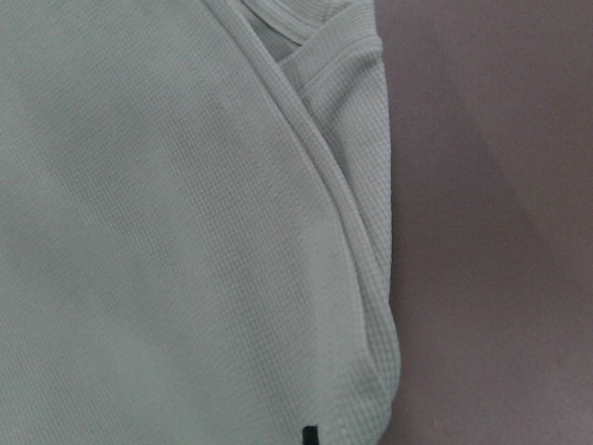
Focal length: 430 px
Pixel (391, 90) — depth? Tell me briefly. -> Roughly 19.6 cm.
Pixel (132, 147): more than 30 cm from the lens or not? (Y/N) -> N.
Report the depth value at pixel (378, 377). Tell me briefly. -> About 19.0 cm from the camera.
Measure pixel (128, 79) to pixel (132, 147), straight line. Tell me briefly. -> Somewhere around 3.2 cm.
